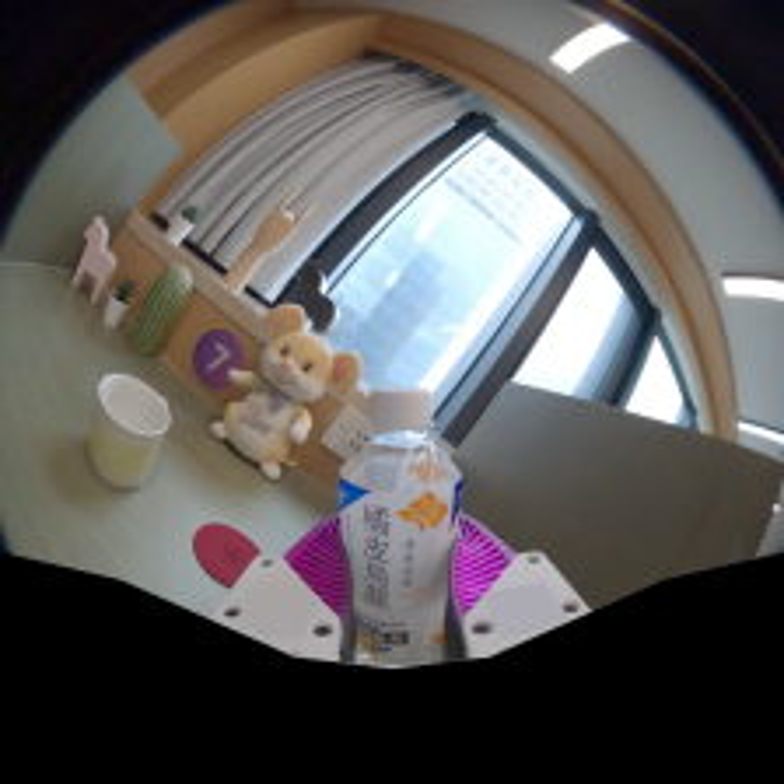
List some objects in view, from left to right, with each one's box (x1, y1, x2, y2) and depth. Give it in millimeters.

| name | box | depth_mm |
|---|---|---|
| green cactus ornament | [130, 262, 192, 357] | 422 |
| small potted plant | [164, 206, 200, 245] | 481 |
| red coaster | [192, 522, 262, 588] | 256 |
| purple round sign | [192, 329, 245, 388] | 523 |
| plush mouse toy | [210, 304, 360, 480] | 458 |
| wooden hand figurine | [224, 189, 315, 294] | 596 |
| white power socket | [322, 406, 371, 458] | 581 |

